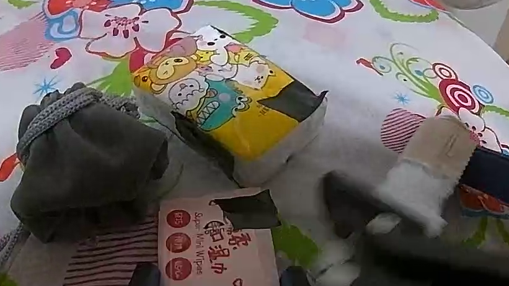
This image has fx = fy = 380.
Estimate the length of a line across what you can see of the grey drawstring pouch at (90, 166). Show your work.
True span ≈ 5.2 cm
Opposite edges: (83, 239), (98, 101)
Apparent span = √((98 − 83)² + (239 − 101)²) = 139 px
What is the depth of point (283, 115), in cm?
14.4
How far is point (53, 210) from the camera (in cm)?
11.8
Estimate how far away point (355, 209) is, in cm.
10.8
